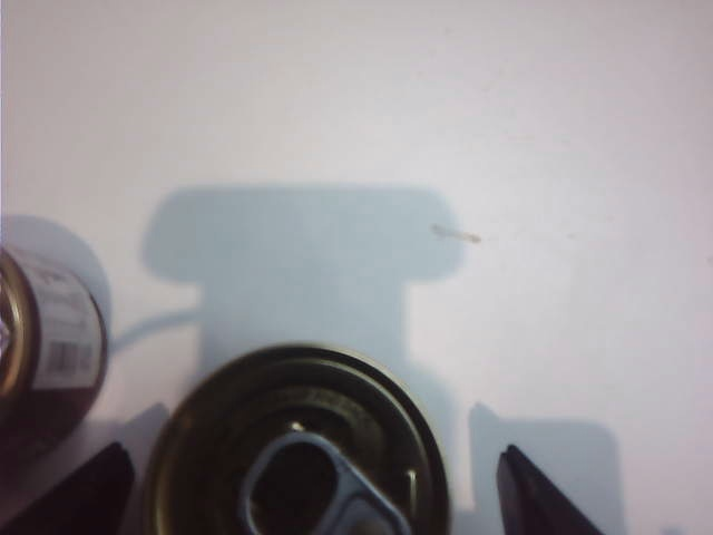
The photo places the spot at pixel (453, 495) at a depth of 124mm.
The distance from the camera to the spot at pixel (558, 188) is 140mm.
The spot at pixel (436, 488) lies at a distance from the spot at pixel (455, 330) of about 48mm.
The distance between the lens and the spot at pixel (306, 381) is 94mm.
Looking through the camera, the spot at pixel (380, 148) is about 141mm away.
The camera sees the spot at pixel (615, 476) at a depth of 125mm.
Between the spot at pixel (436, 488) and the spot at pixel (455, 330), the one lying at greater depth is the spot at pixel (455, 330).
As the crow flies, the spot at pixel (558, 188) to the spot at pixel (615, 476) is 75mm.
